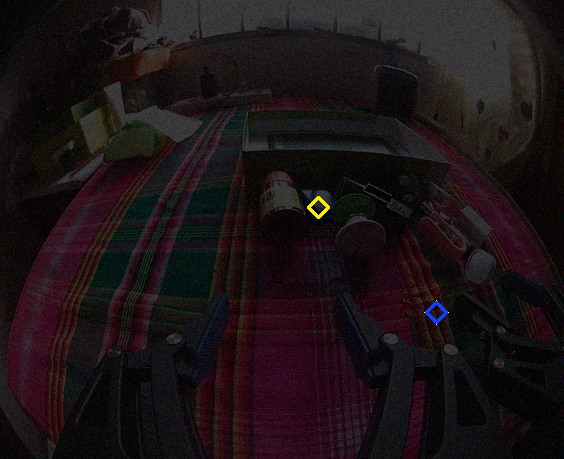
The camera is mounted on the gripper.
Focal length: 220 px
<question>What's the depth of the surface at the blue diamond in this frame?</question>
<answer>approx. 11.4 centimetres</answer>
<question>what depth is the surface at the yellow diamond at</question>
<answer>approx. 16.1 centimetres</answer>
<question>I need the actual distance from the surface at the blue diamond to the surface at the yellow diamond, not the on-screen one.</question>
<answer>approx. 11.7 centimetres</answer>
